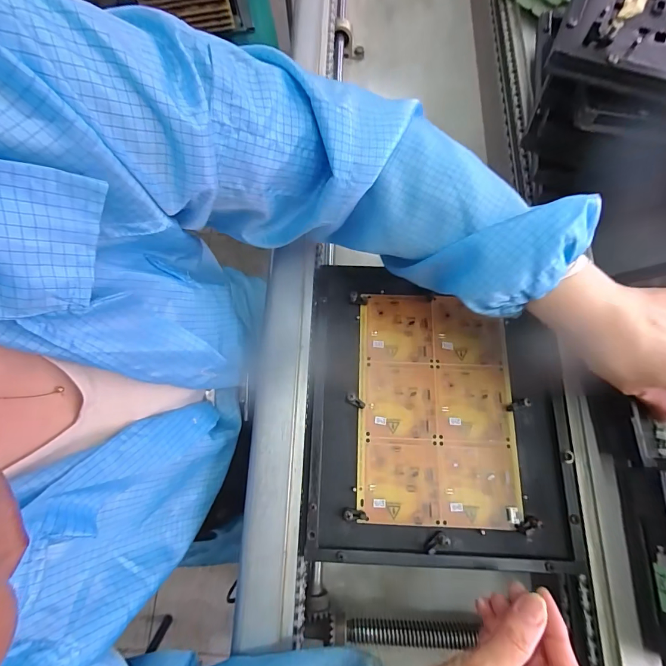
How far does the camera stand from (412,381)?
1.120ft

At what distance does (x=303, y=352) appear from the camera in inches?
13.58

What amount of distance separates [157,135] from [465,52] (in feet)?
2.394

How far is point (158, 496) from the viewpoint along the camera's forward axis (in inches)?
11.08

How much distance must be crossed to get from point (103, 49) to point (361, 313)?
263mm

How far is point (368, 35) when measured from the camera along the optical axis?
67.8cm

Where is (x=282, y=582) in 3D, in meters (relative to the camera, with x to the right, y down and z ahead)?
(-0.041, 0.203, 0.288)

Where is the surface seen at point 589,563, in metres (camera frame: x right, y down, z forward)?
(0.215, 0.193, 0.297)

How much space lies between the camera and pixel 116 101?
6.58 inches

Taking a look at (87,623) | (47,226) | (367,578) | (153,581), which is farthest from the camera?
(367,578)

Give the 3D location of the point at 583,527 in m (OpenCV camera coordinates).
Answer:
(0.214, 0.166, 0.303)

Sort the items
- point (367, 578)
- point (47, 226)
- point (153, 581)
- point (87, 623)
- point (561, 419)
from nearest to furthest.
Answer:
point (47, 226) → point (87, 623) → point (153, 581) → point (561, 419) → point (367, 578)

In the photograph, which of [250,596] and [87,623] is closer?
[87,623]

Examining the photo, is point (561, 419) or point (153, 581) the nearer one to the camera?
point (153, 581)

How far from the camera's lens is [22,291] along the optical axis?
15.8cm

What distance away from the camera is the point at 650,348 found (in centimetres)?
22.2

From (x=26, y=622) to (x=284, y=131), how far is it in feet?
1.073

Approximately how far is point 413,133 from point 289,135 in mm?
88

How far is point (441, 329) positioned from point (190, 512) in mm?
290

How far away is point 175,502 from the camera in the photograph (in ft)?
0.997

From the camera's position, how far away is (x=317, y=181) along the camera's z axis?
0.259 metres

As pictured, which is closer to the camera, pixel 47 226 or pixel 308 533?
pixel 47 226

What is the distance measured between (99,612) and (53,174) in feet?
0.853
